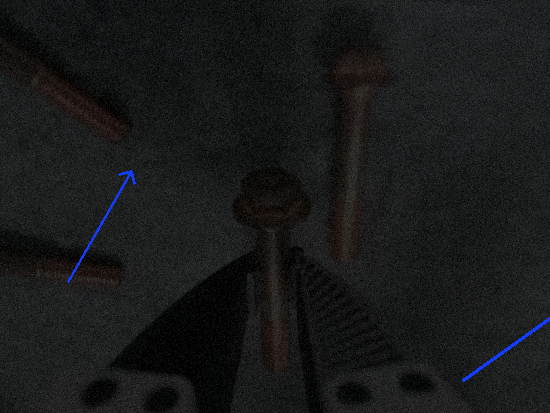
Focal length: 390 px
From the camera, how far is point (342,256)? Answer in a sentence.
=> It's 0.141 meters away.
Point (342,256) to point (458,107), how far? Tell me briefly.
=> Close to 0.062 meters.
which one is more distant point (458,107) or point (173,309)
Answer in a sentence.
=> Point (458,107) lies farther out.
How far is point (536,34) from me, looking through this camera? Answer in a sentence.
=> That's 0.114 meters.
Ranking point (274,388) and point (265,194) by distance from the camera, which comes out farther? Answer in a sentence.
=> That's point (274,388).
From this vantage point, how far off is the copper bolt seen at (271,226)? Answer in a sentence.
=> The depth is 0.101 meters.
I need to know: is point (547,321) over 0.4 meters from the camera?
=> No.
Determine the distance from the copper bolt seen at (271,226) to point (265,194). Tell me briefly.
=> Somewhere around 0.008 meters.
